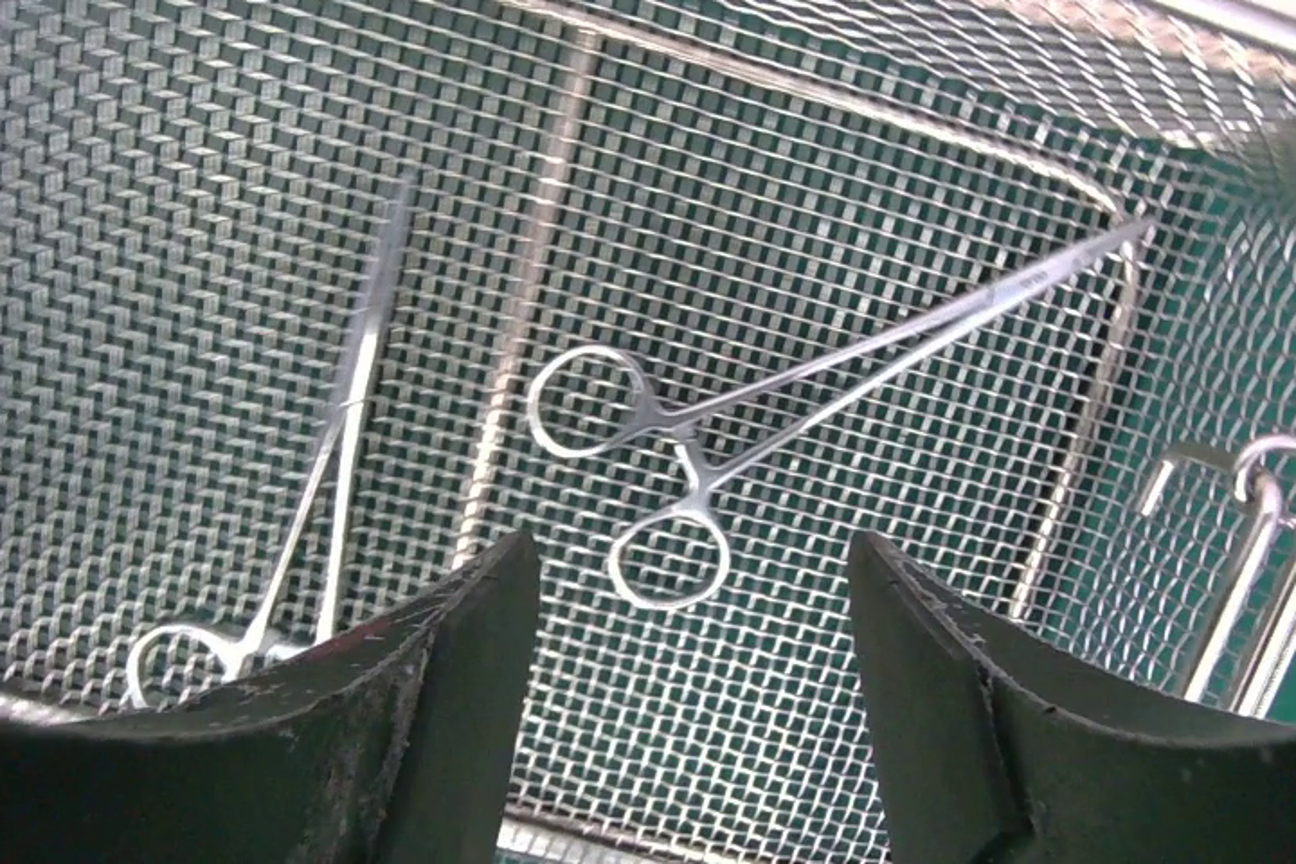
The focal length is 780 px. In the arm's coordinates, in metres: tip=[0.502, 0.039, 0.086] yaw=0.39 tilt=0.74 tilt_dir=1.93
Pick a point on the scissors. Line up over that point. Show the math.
Scissors: pixel (971, 310)
Where the gripper would land: (690, 484)
Gap right in the picture ≈ 0.073 m
Gap up in the picture ≈ 0.047 m
Picture right, in the arm's axes = (cos(yaw), sin(yaw)) = (cos(0.39), sin(0.39)) = (0.925, 0.380)
Picture up, in the arm's axes = (-sin(yaw), cos(yaw)) = (-0.380, 0.925)
Move = gap right × picture right + gap up × picture up = 0.073 × (0.925, 0.380) + 0.047 × (-0.380, 0.925) = (0.050, 0.071) m
Target = tip + move = (0.502, 0.039) + (0.050, 0.071) = (0.552, 0.110) m
Distance to move = √(0.050² + 0.071²) = 0.087 m
Lined up before the move (within 0.02 m)? 0.087 ≥ 0.02, so no
